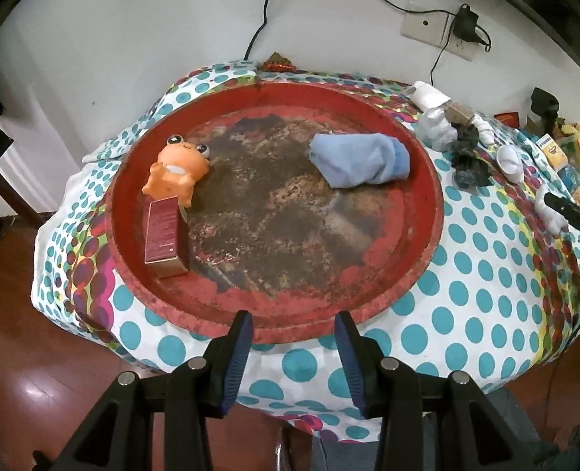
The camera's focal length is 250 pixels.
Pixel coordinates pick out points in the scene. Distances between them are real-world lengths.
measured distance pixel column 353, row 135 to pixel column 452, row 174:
156 mm
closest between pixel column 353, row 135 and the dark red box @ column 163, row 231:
the dark red box @ column 163, row 231
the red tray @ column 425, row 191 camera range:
208 mm
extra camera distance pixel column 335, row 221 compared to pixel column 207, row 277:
30 mm
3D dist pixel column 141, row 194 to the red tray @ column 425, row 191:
292 mm
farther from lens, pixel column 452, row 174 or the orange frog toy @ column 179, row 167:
pixel column 452, row 174
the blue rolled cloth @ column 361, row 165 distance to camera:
212 mm
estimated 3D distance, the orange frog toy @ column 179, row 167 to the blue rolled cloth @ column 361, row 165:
164 mm
